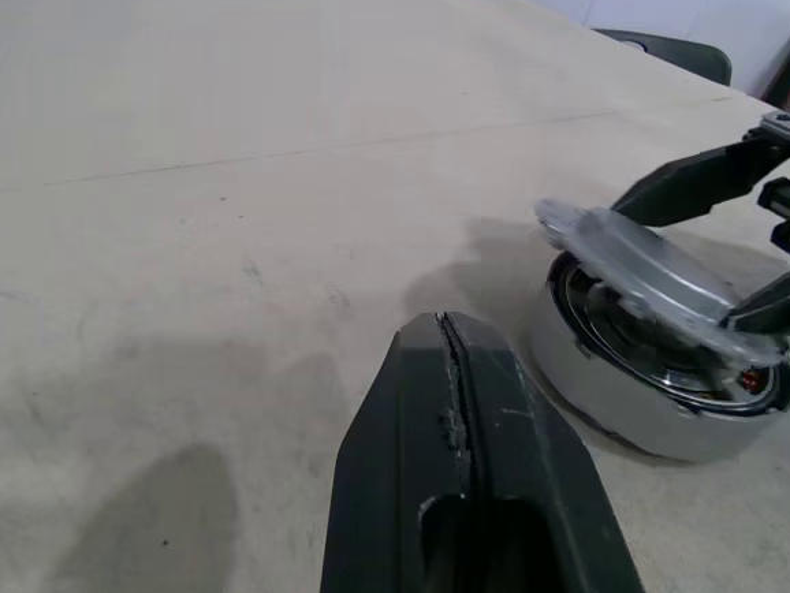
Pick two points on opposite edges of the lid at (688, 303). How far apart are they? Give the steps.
Actual span ≈ 9.4 cm
Edge pixels: (540, 201), (776, 363)
Apparent span = √((776 - 540)² + (363 - 201)²) = 286 px
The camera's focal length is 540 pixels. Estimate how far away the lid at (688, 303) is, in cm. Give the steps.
Distance = focal length · actual span / apparent span = 540 · 9.4 / 286 = 17.7 cm
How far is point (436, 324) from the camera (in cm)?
8.7
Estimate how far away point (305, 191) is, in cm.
26.4
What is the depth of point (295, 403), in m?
0.167
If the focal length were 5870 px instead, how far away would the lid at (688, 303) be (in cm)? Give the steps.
Distance = focal length · actual span / apparent span = 5870 · 9.4 / 286 = 192.9 cm
